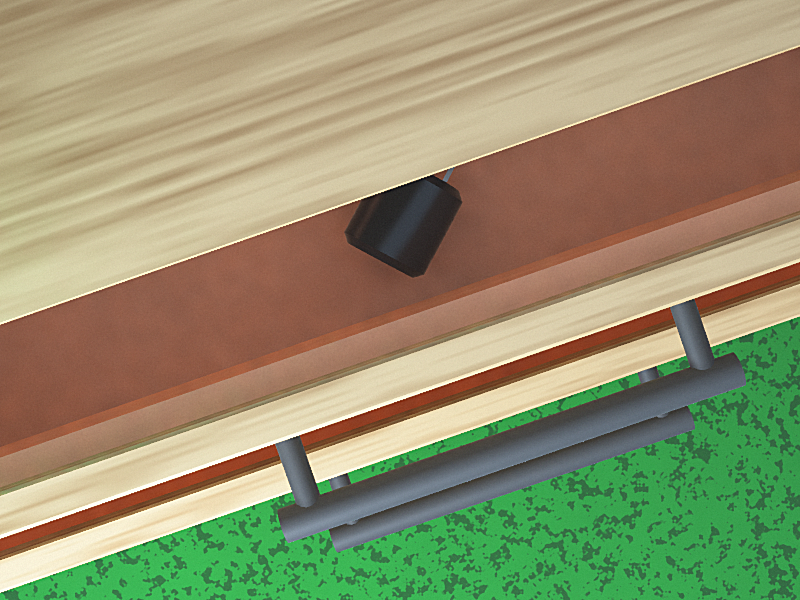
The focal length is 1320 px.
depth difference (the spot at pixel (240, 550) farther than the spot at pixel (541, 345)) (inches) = 13.3
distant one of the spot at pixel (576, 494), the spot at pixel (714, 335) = spot at pixel (576, 494)
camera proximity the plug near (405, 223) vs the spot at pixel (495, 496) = plug near (405, 223)
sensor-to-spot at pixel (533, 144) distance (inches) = 17.8
